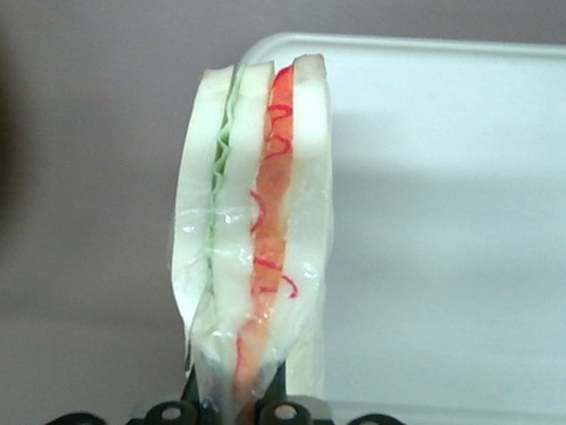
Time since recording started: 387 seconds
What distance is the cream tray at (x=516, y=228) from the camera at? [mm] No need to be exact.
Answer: 327 millimetres
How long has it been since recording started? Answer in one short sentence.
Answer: It has been 387 seconds since recording started.
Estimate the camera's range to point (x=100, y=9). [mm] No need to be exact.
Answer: 305 millimetres
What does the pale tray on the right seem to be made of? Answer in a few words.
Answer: Smooth, hard plastic
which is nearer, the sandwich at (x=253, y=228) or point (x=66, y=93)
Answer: The sandwich at (x=253, y=228)
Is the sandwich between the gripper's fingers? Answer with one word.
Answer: Yes
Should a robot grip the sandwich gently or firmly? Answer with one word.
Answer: Gently
